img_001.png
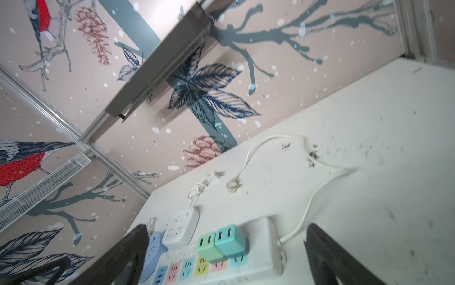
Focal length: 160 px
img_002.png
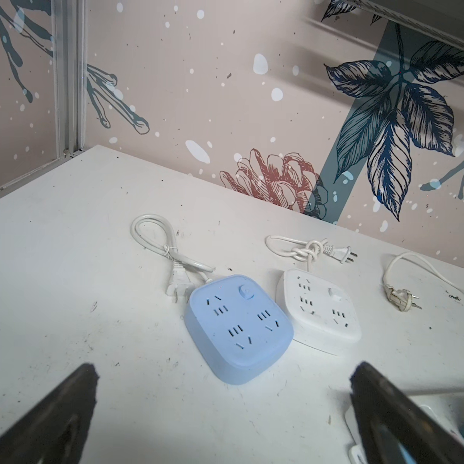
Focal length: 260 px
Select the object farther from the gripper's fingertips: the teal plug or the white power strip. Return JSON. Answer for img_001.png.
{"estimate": "white power strip"}

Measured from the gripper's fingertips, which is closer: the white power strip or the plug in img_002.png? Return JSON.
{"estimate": "plug"}

